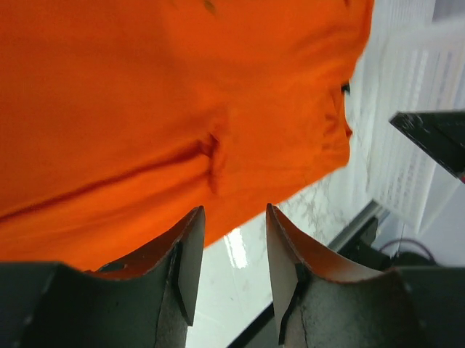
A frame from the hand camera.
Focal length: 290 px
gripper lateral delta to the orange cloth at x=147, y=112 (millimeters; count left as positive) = 58
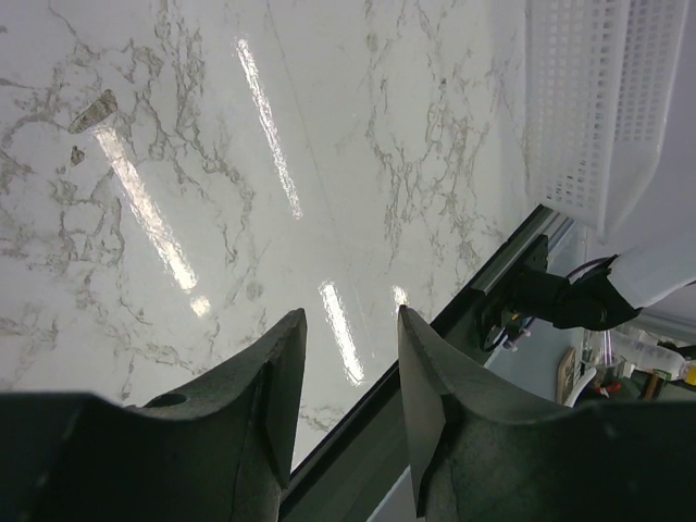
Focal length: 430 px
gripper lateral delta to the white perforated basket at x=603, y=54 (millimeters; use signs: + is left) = -238
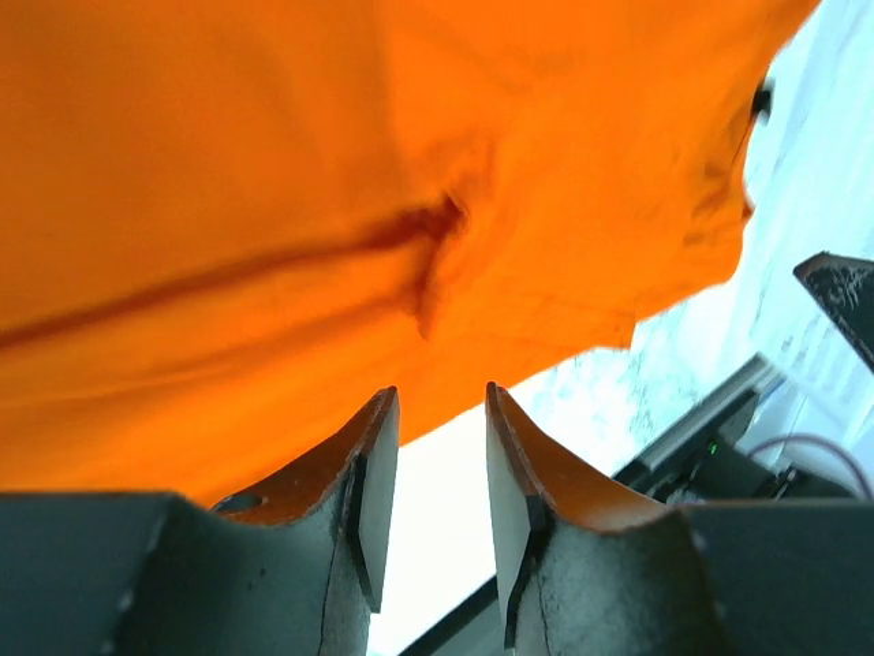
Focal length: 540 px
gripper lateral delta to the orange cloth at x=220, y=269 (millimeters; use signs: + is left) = 61
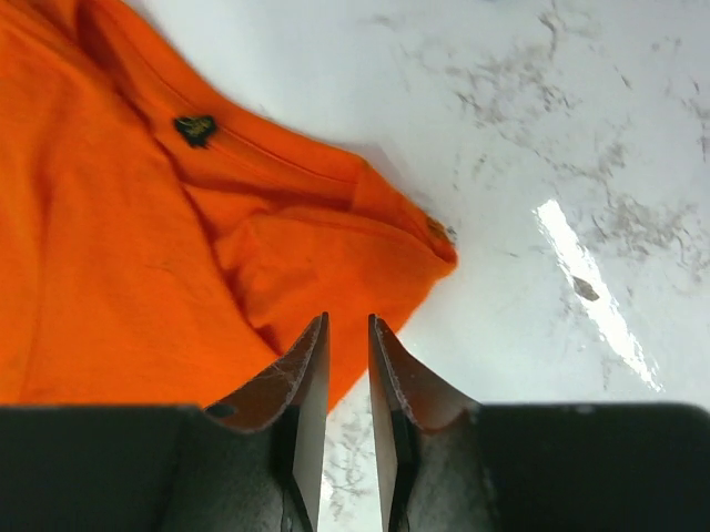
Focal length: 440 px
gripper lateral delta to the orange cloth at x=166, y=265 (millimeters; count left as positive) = 84
